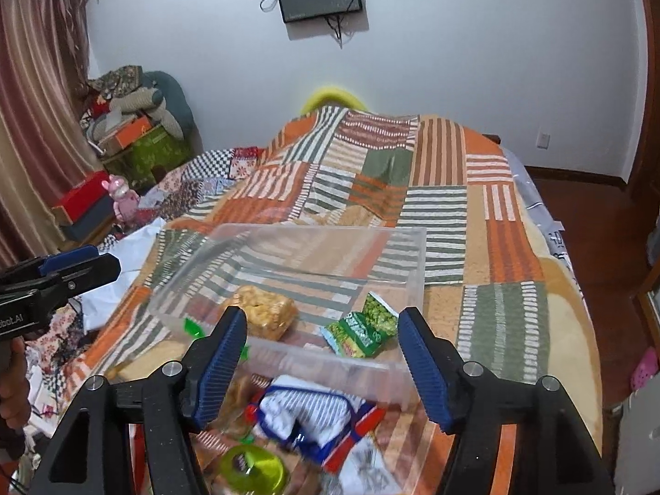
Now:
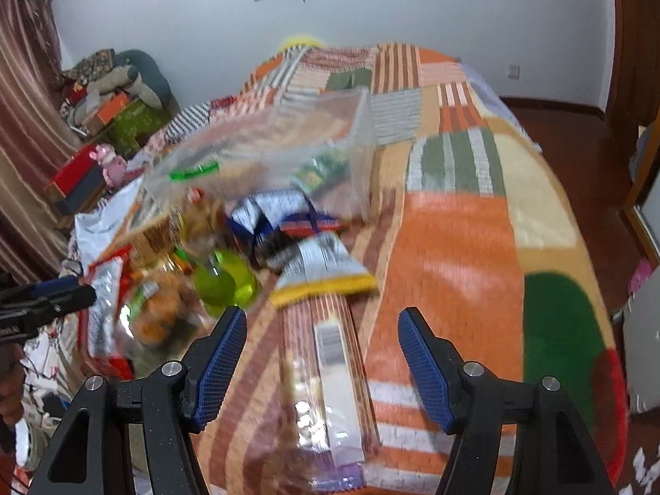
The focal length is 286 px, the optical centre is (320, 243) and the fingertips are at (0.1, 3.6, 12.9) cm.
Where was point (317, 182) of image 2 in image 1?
[356, 352]
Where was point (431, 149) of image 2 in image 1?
[483, 312]
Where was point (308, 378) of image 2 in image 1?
out of view
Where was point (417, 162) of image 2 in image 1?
[468, 333]
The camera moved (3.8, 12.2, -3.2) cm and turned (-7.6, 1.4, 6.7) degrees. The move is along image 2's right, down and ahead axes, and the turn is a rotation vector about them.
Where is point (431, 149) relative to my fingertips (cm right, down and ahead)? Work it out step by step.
Match in image 1: (483, 312)
Lens distortion: too large to triangulate
Estimated depth ≈ 28.5 cm
Right of the camera ≈ 12.2 cm
Down from the camera ≈ -10.3 cm
From the fingertips = (right, down, depth) − fingertips = (12.2, -10.3, 28.5) − (0.1, 3.6, 12.9) = (12.1, -13.9, 15.6) cm
Between the fingers? no
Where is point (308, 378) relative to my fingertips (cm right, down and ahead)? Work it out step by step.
Match in image 1: out of view, so can't triangulate
Estimated depth ≈ 13.2 cm
Right of the camera ≈ -0.6 cm
Down from the camera ≈ 6.8 cm
From the fingertips = (right, down, depth) − fingertips = (-0.6, 6.8, 13.2) − (0.1, 3.6, 12.9) = (-0.7, 3.2, 0.3) cm
Between the fingers? no
